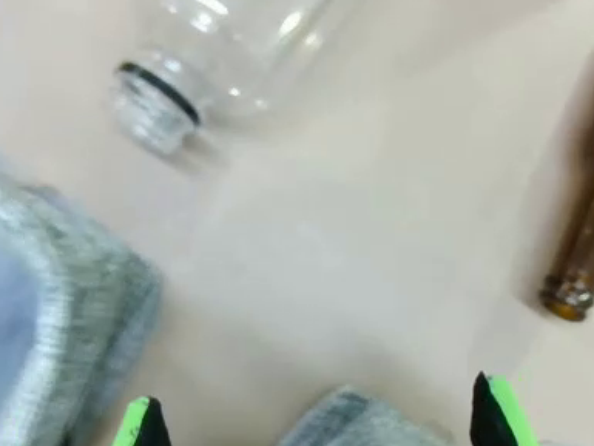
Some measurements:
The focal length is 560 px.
Along the camera's viewing axis, point <269, 307> is 24.7 cm out.
The camera sees point <275, 68> at a depth of 26.7 cm.
Point <560, 14> sits 28.9 cm from the camera.
In this image, the depth of point <10, 127> is roughly 25.1 cm.
The actual distance between point <335, 142> and point <275, 68> is close to 4.7 cm.
The distance from the camera to point <577, 135> is 27.6 cm.
The real-world distance between point <560, 14> and point <10, 127> is approximately 30.6 cm.
The distance from the camera to point <335, 142> is 26.3 cm.
